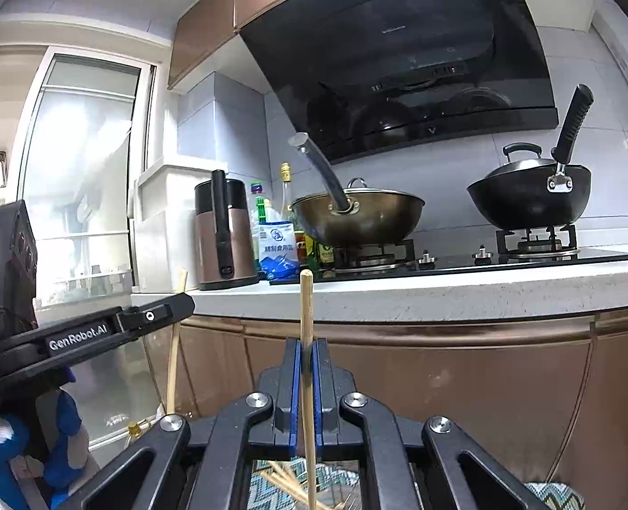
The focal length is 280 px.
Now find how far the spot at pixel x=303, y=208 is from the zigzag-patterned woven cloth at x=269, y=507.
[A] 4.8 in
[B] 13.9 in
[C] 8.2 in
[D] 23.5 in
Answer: D
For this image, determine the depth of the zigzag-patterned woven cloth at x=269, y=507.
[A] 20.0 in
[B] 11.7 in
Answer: B
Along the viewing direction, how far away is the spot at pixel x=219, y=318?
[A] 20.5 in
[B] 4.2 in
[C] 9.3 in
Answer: A
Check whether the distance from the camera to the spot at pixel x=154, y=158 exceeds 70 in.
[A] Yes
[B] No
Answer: B
